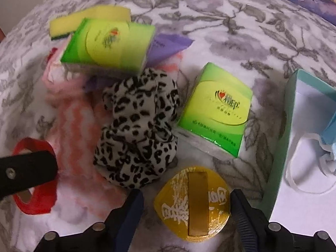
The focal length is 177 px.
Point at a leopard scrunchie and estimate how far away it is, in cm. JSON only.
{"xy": [135, 133], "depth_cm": 9.8}
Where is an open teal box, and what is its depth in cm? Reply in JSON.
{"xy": [278, 144], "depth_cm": 13.0}
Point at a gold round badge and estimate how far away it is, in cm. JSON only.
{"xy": [195, 201], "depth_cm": 10.8}
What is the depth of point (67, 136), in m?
0.11
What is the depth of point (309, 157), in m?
0.13
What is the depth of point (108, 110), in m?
0.12
